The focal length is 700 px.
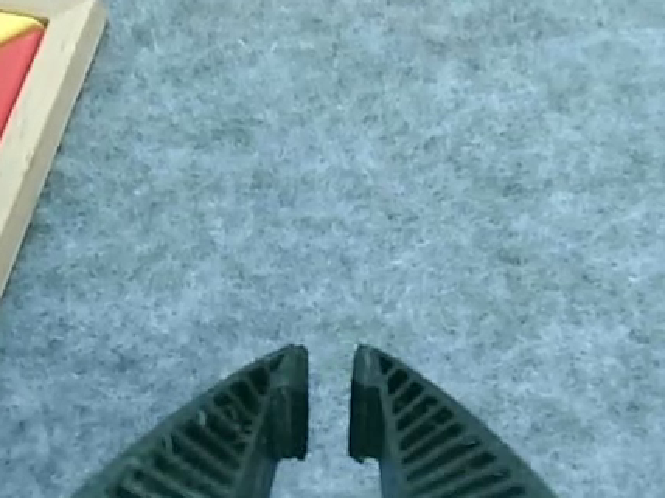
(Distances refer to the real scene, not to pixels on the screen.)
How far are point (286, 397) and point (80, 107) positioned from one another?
10.5 centimetres

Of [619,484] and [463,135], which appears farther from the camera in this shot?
[463,135]

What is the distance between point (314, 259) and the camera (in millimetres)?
164

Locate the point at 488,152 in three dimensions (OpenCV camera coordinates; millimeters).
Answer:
(38, -23, 169)

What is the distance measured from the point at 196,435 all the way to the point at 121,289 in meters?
0.07

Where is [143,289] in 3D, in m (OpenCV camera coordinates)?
(-0.044, 0.009, 0.164)

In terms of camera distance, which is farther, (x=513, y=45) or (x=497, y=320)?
(x=513, y=45)

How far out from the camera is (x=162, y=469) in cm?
9.8

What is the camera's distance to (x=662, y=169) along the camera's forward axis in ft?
0.54

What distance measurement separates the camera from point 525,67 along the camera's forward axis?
17.6 cm

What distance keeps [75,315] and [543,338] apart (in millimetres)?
106

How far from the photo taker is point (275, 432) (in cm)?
11.5

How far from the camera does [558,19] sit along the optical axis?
17.9cm

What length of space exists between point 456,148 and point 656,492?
0.09m

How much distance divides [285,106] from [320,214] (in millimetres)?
31

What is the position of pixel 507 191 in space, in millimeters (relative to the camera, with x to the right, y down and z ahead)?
(42, -14, 165)

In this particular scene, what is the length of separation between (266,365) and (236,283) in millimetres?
45

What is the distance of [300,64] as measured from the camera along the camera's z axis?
18.0cm

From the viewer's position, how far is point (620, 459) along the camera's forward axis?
0.15m

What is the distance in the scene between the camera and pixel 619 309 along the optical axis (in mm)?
156
